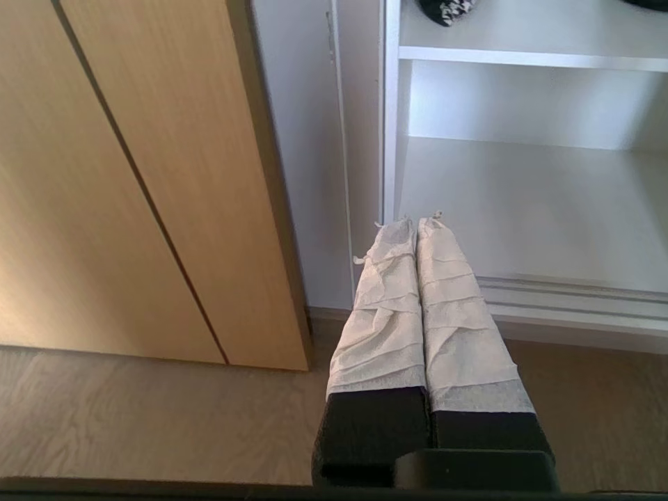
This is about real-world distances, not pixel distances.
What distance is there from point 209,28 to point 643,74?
1.083 meters

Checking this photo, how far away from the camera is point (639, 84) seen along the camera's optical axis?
3.459ft

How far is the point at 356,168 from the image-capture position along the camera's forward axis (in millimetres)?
638

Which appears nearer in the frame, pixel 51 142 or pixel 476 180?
pixel 51 142

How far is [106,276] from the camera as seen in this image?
70.0cm

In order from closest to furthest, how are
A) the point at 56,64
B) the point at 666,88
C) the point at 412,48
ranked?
the point at 56,64 < the point at 412,48 < the point at 666,88

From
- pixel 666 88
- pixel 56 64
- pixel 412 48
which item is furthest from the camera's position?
pixel 666 88

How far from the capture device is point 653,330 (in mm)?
799

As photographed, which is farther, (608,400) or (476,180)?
(476,180)

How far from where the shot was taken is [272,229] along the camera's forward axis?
57.0 cm

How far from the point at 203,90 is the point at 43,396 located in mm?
737

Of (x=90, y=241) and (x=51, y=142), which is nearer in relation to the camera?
(x=51, y=142)

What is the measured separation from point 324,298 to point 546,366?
44.5cm

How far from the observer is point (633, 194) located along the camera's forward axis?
1.051 metres

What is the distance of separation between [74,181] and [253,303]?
11.04 inches

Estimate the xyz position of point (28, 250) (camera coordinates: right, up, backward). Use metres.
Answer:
(-0.439, -0.001, -0.685)

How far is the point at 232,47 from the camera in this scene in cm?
40.4

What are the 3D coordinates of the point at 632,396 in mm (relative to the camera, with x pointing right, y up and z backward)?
(546, -266, -782)

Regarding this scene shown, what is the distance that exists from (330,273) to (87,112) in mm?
442

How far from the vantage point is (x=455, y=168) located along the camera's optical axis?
1171mm

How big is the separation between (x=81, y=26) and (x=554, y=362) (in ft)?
2.884

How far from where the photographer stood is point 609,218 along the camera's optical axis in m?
0.998

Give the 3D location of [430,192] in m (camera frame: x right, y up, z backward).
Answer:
(0.237, 0.141, -1.103)
